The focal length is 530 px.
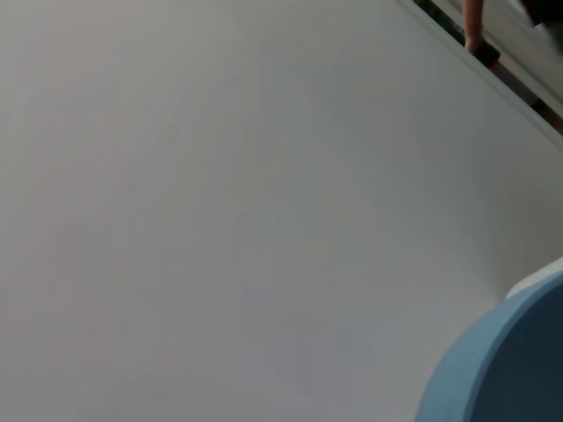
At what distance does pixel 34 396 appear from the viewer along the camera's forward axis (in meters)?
0.37

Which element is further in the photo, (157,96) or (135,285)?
(157,96)

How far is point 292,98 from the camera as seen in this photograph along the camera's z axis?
647mm

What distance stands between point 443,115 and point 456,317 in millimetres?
319

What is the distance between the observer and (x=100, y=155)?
0.49 m

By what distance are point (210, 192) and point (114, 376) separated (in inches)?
7.69

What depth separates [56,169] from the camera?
0.46 metres

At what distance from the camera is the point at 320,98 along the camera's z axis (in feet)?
2.20

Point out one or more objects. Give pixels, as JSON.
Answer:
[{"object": "blue bowl", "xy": [506, 370]}]

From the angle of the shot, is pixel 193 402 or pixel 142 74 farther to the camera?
pixel 142 74

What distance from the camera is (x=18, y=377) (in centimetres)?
37.1

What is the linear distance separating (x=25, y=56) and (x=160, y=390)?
339 millimetres

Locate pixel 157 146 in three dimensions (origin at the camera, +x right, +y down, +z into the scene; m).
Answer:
(-0.115, -0.065, 0.521)

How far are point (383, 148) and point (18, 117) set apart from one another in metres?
0.41

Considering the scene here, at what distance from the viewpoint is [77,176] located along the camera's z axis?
46.8 centimetres

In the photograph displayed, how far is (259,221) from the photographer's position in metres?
0.53

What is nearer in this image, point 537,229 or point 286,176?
point 286,176

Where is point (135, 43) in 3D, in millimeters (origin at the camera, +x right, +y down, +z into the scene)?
(-151, -184, 585)
